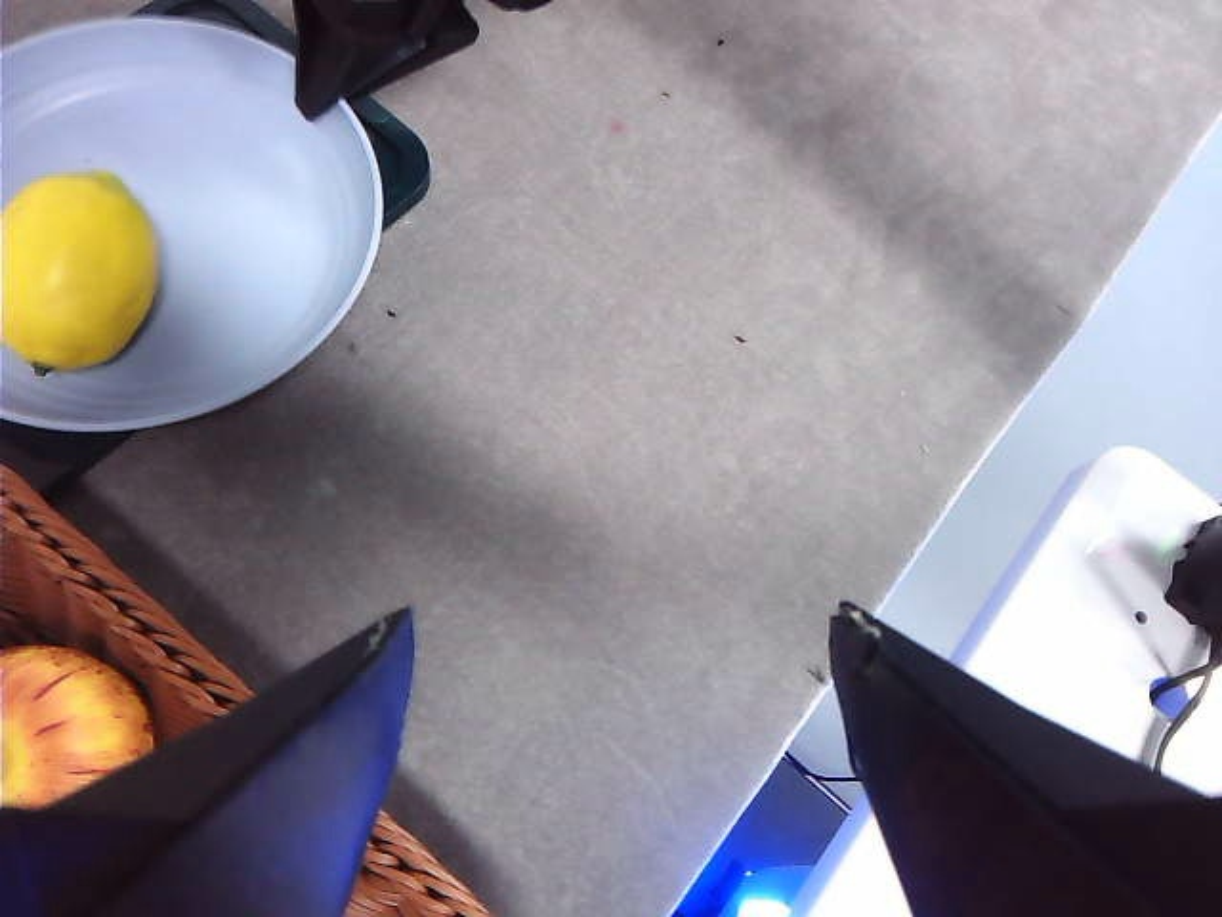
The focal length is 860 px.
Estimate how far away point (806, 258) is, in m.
0.451
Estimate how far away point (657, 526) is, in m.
0.385
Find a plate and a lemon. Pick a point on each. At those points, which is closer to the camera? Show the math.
Plate: pixel (231, 230), depth ≈ 39.8 cm
Lemon: pixel (75, 268), depth ≈ 32.9 cm
Compare the depths: 32.9 < 39.8
Closer: lemon
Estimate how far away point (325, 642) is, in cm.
34.3
